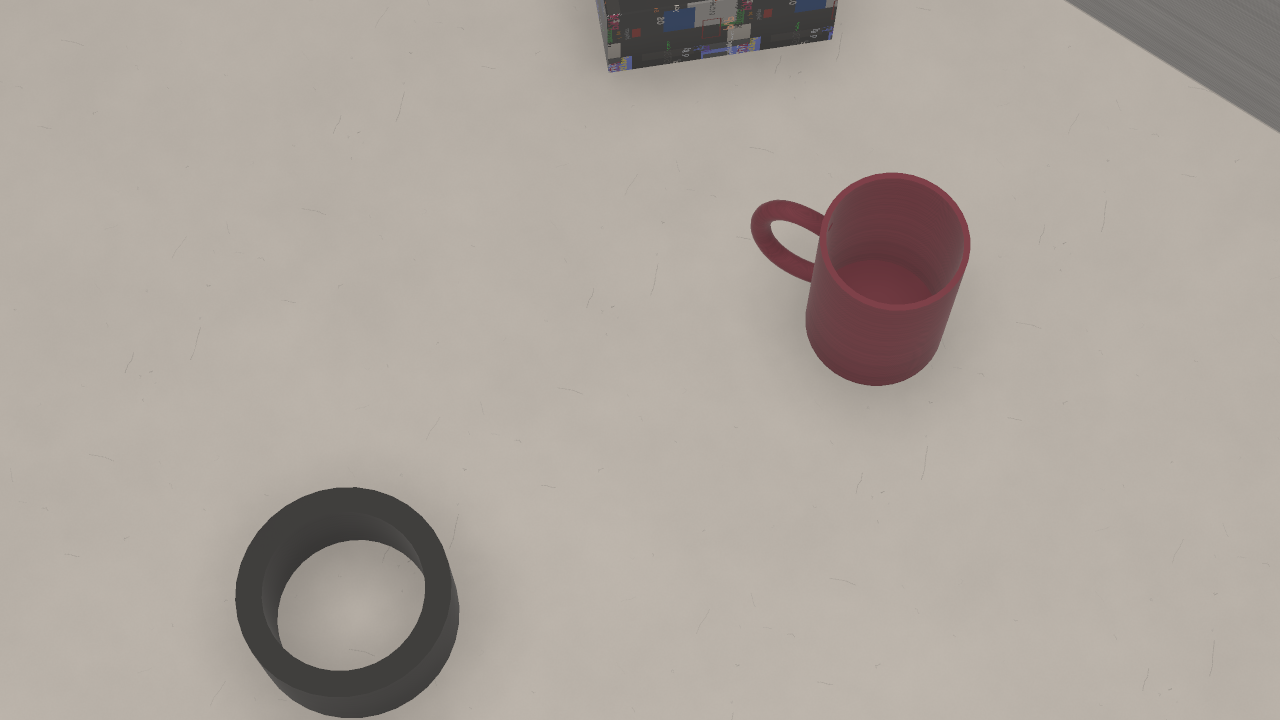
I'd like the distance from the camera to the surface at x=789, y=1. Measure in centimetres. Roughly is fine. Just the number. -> 115
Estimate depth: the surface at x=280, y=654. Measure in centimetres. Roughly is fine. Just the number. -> 103
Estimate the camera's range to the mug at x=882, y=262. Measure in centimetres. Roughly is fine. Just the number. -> 115
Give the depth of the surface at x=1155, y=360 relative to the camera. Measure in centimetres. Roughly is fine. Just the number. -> 113
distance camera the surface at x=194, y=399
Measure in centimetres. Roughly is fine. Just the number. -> 113
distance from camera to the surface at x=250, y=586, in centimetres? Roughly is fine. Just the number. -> 104
